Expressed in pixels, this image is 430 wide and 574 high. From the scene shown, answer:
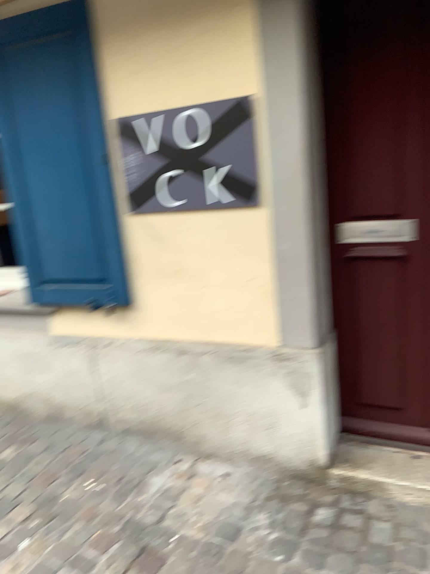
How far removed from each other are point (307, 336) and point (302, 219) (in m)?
0.45

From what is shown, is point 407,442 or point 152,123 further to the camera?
point 407,442

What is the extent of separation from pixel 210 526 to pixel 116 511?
1.31ft

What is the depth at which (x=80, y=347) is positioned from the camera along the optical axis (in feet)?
7.66

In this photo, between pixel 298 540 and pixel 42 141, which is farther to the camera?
pixel 42 141

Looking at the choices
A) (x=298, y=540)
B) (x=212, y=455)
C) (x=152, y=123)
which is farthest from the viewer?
(x=212, y=455)

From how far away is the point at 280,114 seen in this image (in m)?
1.67

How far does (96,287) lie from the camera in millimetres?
2170

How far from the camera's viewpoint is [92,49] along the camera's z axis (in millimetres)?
1904

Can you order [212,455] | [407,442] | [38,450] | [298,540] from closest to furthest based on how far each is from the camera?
[298,540] < [407,442] < [212,455] < [38,450]

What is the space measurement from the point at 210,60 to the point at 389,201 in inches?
32.9

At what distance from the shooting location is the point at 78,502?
1994 mm

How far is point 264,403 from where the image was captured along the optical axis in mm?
1987

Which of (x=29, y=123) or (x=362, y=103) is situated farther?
(x=29, y=123)

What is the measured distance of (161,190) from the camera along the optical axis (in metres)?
1.92

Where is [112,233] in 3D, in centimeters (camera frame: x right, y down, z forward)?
(-45, -22, 207)

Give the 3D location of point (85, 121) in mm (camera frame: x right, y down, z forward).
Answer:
(-542, -680, 1981)

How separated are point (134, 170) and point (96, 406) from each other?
119 centimetres

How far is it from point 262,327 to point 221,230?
0.42m

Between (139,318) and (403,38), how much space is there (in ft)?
4.91

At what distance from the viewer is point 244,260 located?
187 centimetres

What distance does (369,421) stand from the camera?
2082 millimetres

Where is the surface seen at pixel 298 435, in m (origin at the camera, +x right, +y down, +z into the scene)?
(0.34, 0.61, 1.96)
